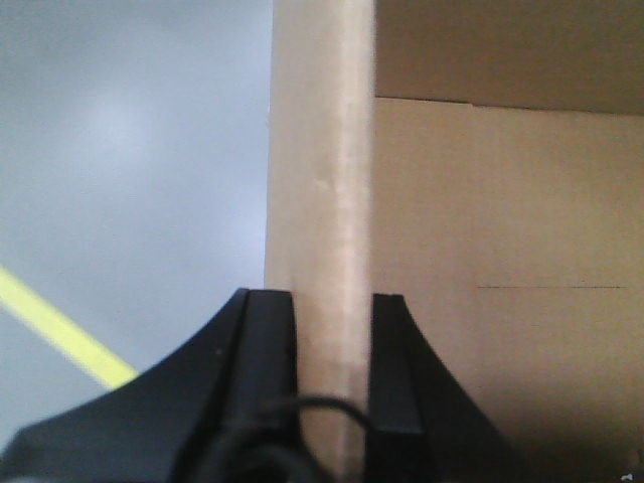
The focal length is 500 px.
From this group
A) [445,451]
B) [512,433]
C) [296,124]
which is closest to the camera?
[445,451]

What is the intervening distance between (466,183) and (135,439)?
312mm

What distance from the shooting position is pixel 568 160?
35.2 centimetres

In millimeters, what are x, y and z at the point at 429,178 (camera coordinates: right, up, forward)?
(80, 28, 336)

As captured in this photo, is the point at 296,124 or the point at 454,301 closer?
the point at 296,124

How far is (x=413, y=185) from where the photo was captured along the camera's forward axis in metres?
0.334

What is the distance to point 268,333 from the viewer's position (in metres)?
0.096

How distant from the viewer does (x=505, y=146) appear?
1.142 feet

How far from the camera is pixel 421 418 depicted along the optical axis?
7.3 centimetres

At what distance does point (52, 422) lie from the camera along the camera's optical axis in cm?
6.2

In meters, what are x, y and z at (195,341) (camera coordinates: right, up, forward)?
(-0.020, -0.022, 0.088)

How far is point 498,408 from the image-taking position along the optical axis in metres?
0.312

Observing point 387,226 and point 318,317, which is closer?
point 318,317

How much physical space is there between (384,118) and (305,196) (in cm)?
23.8

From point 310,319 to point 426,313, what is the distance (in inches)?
9.36

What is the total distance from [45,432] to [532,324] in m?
0.325

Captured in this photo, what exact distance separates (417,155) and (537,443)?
7.68 inches

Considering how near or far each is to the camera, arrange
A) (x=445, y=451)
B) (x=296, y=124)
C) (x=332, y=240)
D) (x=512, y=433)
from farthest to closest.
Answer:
1. (x=512, y=433)
2. (x=296, y=124)
3. (x=332, y=240)
4. (x=445, y=451)

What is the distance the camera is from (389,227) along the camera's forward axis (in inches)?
12.97

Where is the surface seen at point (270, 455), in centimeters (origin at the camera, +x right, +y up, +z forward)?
(-0.6, -3.3, 6.9)

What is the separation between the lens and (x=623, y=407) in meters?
0.322

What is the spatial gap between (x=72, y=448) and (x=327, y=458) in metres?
0.040
